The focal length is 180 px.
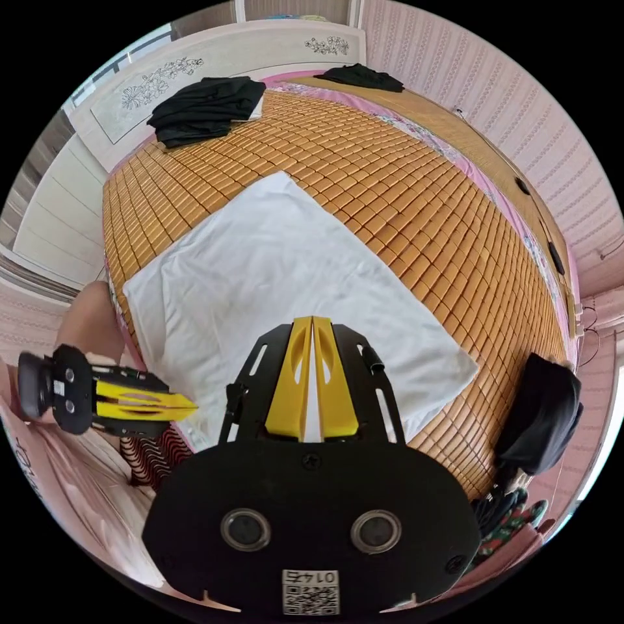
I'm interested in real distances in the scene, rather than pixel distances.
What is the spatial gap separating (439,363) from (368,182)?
0.311 metres

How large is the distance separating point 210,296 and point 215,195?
190 mm

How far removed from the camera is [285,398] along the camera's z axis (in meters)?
0.068

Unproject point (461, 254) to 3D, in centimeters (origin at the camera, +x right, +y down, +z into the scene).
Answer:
(25.7, -10.9, 24.1)

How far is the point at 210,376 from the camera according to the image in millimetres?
197

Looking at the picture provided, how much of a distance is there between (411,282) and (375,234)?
8.5 centimetres

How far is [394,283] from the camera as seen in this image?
0.226 metres

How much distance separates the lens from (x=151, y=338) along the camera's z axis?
0.199 m

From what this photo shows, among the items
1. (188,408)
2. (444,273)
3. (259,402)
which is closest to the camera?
(259,402)

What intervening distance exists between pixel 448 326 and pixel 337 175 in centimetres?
30.6

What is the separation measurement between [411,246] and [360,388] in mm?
253

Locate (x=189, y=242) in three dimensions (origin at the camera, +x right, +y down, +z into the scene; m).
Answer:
(-0.187, -0.114, 0.223)

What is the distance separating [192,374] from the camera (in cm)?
19.5

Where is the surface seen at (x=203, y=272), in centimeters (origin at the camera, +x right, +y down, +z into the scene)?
(-15.1, -6.2, 21.8)

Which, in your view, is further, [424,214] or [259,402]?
[424,214]

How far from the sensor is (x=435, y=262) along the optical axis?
236 millimetres

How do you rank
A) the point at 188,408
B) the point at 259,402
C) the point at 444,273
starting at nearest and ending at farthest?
the point at 259,402 < the point at 188,408 < the point at 444,273

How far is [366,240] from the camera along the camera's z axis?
0.238 metres

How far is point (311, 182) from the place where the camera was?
255 millimetres

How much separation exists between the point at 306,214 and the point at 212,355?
9.04 inches

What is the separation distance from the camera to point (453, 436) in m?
0.191

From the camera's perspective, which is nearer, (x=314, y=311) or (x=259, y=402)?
(x=259, y=402)

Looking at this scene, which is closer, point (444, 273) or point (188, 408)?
point (188, 408)
